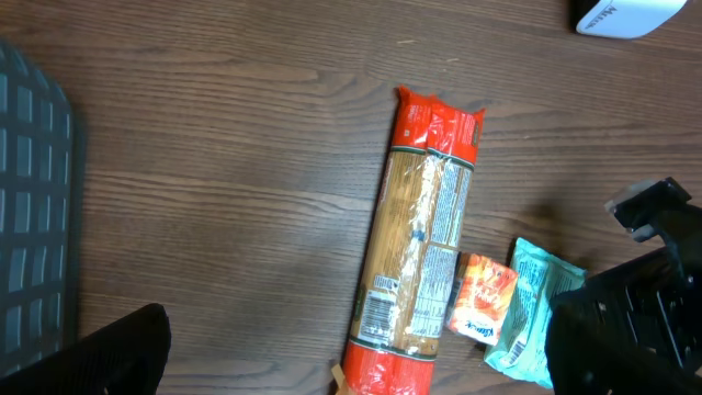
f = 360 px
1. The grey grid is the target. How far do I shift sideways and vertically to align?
Roughly 226 millimetres left and 19 millimetres up.
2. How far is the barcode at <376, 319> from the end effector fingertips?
About 234 millimetres from the barcode at <376, 319>.
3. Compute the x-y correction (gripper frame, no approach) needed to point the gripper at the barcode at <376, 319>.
It's 21 millimetres right and 163 millimetres down in the gripper's frame.
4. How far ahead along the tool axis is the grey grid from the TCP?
183 millimetres forward.
